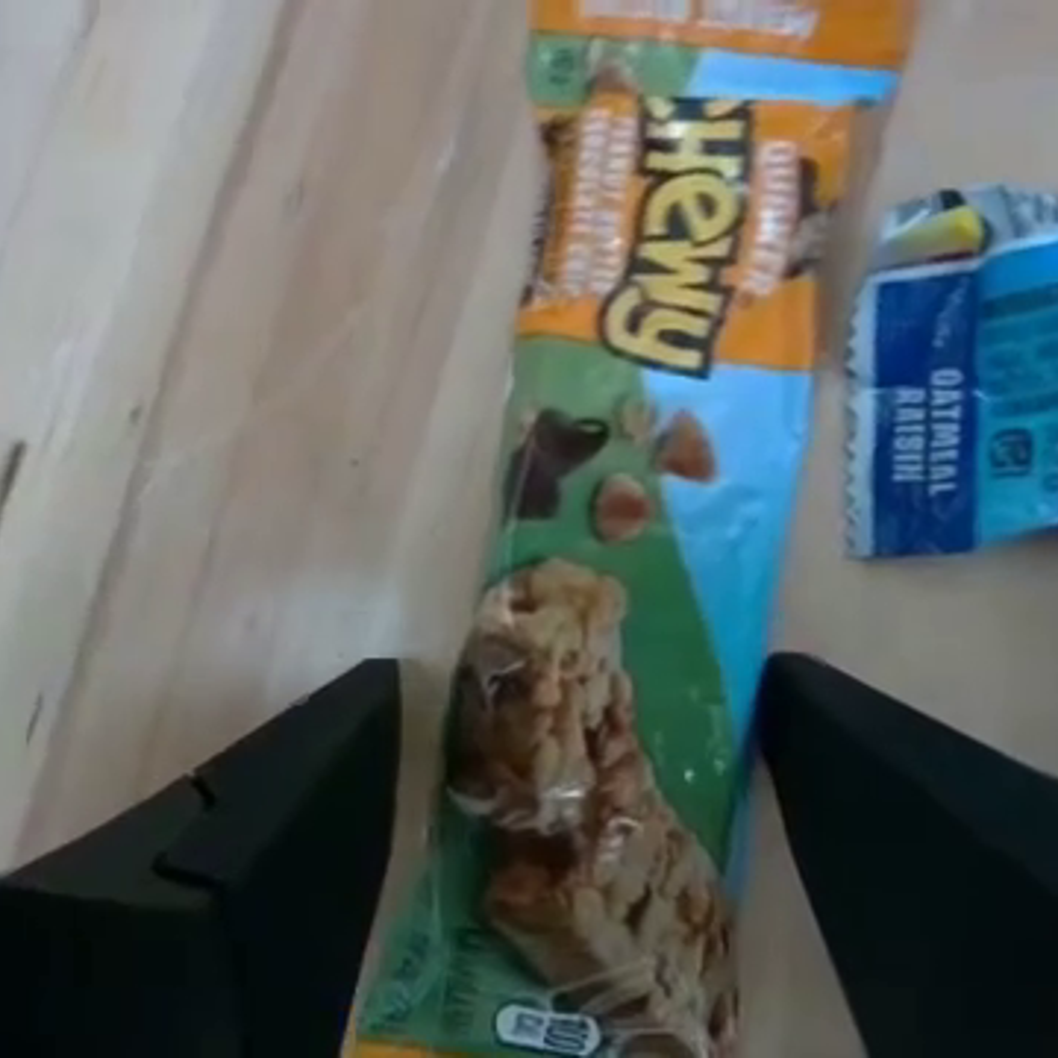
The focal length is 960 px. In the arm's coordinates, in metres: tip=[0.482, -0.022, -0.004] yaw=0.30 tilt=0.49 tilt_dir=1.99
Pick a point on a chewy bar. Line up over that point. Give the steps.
Chewy bar: pixel (630, 589)
Spot straight below the gripper: (591, 704)
Offset right in the image ≈ 0.005 m
Offset up in the image ≈ 0.013 m
Image right, in the arm's axes = (cos(yaw), sin(yaw)) = (cos(0.30), sin(0.30)) = (0.955, 0.296)
Image up, in the arm's axes = (-sin(yaw), cos(yaw)) = (-0.296, 0.955)
Move = offset right × image right + offset up × image up = 0.005 × (0.955, 0.296) + 0.013 × (-0.296, 0.955) = (0.001, 0.014) m
Goal = tip + move = (0.482, -0.022) + (0.001, 0.014) = (0.483, -0.008) m
Distance to move = √(0.001² + 0.014²) = 0.014 m
Lined up to begin with (within 0.02 m)? 0.014 < 0.02, so yes
